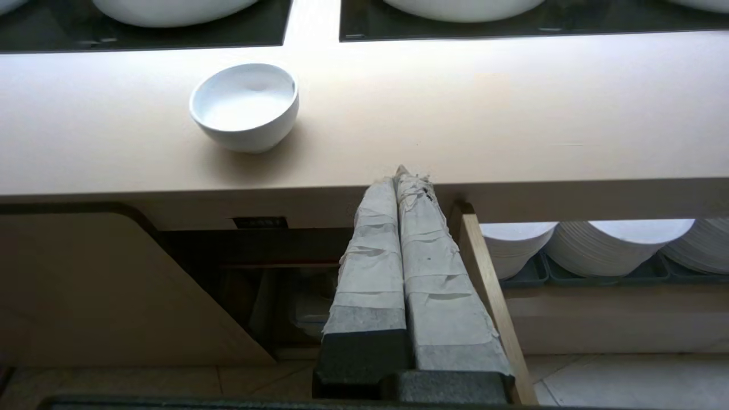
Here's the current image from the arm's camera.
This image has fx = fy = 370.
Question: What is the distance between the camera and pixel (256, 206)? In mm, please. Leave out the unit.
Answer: 402

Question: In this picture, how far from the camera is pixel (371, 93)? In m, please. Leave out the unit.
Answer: 0.45

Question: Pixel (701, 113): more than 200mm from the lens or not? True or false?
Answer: true

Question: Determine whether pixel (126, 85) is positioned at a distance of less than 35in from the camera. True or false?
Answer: true

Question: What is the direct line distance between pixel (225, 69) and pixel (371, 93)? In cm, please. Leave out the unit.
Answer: 17

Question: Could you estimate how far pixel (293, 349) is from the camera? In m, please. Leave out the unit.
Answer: 1.05

